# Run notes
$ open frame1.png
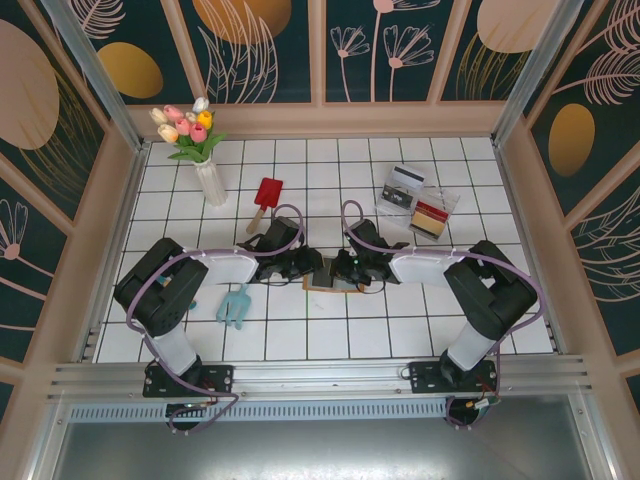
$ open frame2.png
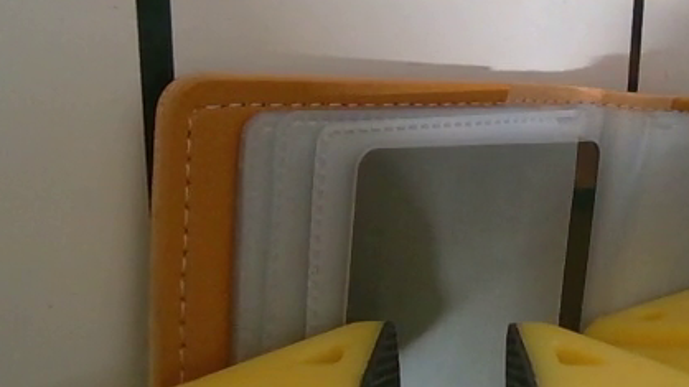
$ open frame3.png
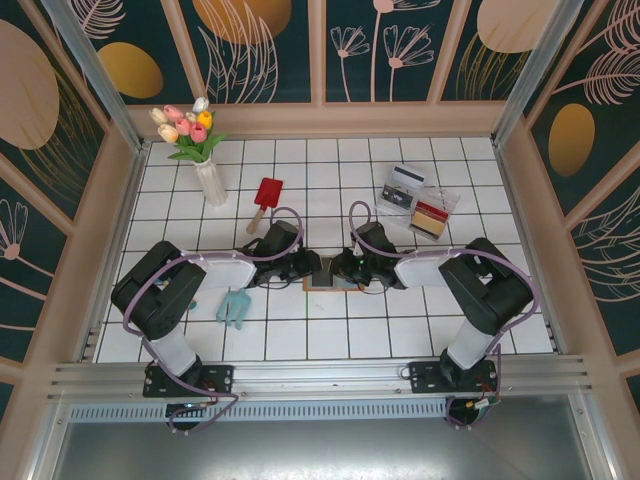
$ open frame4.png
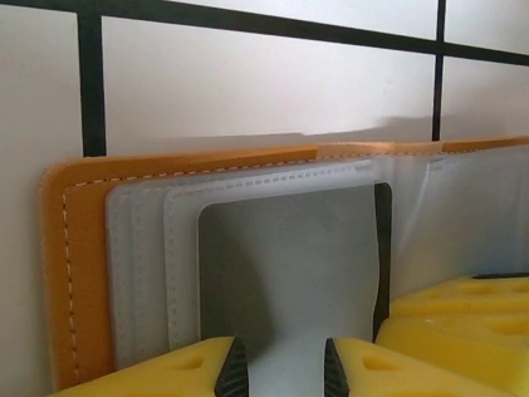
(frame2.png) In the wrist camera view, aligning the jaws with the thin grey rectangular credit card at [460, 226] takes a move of 0 centimetres to the right and 1 centimetre up.
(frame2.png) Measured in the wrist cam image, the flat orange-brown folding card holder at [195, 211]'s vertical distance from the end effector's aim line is 3 centimetres up.
